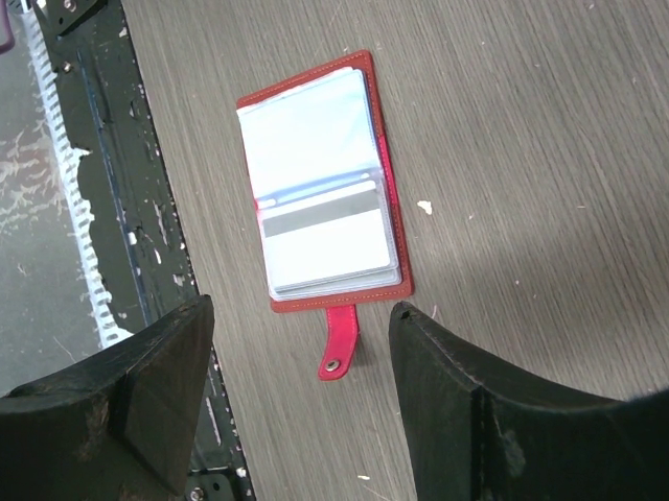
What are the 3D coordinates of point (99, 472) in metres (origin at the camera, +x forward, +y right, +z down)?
(0.068, -0.037, 0.035)

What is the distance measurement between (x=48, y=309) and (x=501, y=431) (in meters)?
0.48

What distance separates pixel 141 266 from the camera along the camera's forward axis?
382mm

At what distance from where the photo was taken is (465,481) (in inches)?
3.16

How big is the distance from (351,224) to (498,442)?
22.6 centimetres

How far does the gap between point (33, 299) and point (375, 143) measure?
389 millimetres

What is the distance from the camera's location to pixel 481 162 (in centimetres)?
26.5

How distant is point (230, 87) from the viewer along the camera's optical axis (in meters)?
0.34

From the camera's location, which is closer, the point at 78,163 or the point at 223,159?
the point at 223,159

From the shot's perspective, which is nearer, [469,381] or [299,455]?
[469,381]

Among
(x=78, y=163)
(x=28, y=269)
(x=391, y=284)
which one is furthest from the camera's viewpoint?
(x=28, y=269)

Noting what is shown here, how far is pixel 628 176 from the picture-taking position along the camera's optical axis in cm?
23.6

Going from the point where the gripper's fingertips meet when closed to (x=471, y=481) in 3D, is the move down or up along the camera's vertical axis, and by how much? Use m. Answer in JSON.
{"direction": "down", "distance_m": 0.020}

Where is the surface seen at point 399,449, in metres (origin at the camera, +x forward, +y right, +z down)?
(0.291, 0.042, 0.128)

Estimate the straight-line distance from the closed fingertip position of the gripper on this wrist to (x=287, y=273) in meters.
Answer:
0.16

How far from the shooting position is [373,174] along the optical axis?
282mm

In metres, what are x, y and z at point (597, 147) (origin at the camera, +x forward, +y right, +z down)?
(0.241, 0.136, -0.053)

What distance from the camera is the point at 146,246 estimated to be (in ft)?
1.24

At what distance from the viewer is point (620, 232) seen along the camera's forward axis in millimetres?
238

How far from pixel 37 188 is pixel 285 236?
0.30 m

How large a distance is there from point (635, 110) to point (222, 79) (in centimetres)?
26.5

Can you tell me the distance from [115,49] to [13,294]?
28.1cm

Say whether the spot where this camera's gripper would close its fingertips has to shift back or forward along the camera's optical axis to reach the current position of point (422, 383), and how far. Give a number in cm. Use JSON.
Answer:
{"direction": "back", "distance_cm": 3.9}

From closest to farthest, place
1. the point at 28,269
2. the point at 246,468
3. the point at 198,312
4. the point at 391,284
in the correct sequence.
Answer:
the point at 198,312 → the point at 391,284 → the point at 246,468 → the point at 28,269

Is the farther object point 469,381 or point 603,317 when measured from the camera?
point 603,317

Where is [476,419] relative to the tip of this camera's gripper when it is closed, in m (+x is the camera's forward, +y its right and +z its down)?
(-0.073, 0.035, 0.008)

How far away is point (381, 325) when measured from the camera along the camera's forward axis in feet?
0.96
